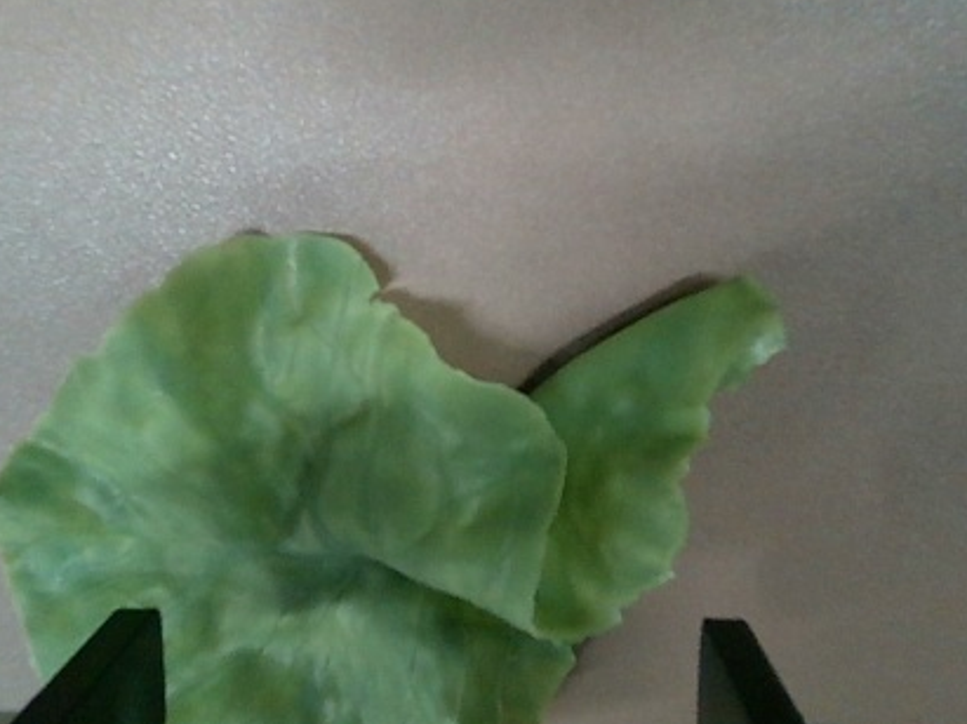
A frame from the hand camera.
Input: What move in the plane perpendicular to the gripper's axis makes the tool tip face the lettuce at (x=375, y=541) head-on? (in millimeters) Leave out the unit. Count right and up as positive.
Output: -9, +24
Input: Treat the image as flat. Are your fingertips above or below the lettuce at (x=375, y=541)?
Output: below
